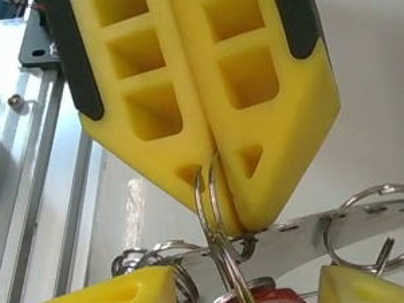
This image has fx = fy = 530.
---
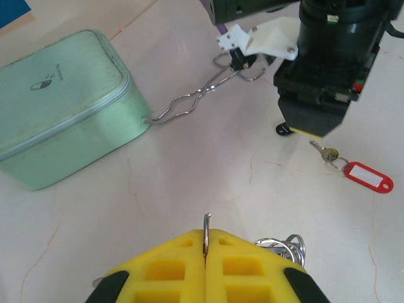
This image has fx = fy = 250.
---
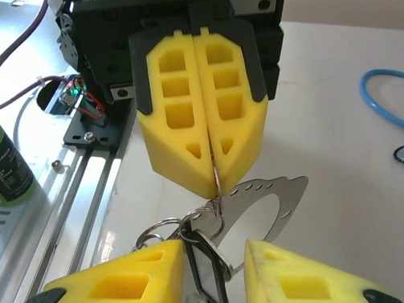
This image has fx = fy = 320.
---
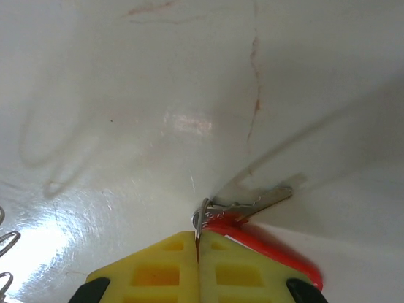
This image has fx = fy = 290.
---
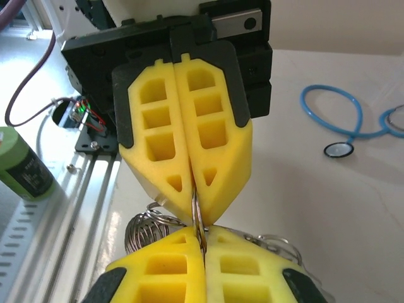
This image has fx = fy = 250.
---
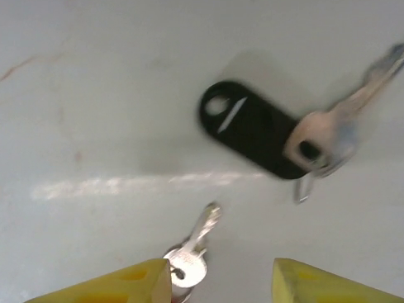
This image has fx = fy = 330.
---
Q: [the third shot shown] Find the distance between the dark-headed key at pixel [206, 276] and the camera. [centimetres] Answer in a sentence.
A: The picture puts the dark-headed key at pixel [206, 276] at a depth of 12.8 cm.
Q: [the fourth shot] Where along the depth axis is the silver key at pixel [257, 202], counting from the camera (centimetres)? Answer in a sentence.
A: From the look of it, the silver key at pixel [257, 202] is 9.6 cm from the camera.
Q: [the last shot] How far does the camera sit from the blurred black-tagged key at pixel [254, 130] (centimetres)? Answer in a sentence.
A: Along the camera's viewing axis, the blurred black-tagged key at pixel [254, 130] is 11.1 cm out.
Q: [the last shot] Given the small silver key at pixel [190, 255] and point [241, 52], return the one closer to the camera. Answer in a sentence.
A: Comparing how far the small silver key at pixel [190, 255] and point [241, 52] are from the camera, the nearer is point [241, 52].
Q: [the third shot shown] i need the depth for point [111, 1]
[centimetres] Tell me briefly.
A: From the lens, point [111, 1] is about 13.7 cm away.
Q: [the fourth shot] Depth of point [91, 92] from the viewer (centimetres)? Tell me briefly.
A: The z-distance from the camera to point [91, 92] is 9.6 cm.
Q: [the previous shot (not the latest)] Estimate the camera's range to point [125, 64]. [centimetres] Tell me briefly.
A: In camera coordinates, point [125, 64] has a depth of 10.9 cm.
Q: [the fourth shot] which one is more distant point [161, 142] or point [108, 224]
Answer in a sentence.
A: Between point [161, 142] and point [108, 224], the greater distance from the camera belongs to point [108, 224].
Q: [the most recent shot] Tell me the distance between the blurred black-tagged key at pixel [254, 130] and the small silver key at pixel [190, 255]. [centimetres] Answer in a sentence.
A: Measured point to point, the blurred black-tagged key at pixel [254, 130] and the small silver key at pixel [190, 255] are 6.0 cm apart.
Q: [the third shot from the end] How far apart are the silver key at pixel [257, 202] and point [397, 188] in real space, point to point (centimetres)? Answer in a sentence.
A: The direct distance between the silver key at pixel [257, 202] and point [397, 188] works out to 3.9 cm.
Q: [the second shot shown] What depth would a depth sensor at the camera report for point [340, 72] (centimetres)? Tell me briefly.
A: The z-distance from the camera to point [340, 72] is 19.4 cm.
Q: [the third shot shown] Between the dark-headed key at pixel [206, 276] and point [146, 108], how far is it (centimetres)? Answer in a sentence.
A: Point [146, 108] and the dark-headed key at pixel [206, 276] are 7.1 cm apart.
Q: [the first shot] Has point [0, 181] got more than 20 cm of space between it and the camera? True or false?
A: true
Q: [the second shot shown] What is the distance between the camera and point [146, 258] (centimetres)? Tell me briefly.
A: In camera coordinates, point [146, 258] has a depth of 7.2 cm.
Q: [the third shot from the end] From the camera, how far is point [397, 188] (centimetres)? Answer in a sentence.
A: The distance from the camera to point [397, 188] comes out to 7.8 cm.
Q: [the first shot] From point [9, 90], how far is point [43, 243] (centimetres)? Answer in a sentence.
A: Measured point to point, point [9, 90] and point [43, 243] are 13.0 cm apart.
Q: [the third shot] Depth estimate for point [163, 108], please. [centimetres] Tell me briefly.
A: The camera is separated from point [163, 108] by 11.7 cm.
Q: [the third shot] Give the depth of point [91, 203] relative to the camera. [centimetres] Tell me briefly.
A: Point [91, 203] appears at a camera distance of 35.0 cm.
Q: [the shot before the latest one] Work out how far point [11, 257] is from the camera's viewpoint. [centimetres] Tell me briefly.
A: The depth of point [11, 257] is 30.5 cm.
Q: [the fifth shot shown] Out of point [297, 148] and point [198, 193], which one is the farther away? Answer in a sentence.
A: Seen from the camera, of point [297, 148] and point [198, 193] the further one is point [297, 148].
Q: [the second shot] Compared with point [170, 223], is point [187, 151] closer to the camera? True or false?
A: false
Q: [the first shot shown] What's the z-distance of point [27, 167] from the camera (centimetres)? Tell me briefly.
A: From the lens, point [27, 167] is about 37.9 cm away.
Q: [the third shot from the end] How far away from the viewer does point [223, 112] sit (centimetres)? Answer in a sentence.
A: Seen from the camera, point [223, 112] lies at a depth of 8.4 cm.
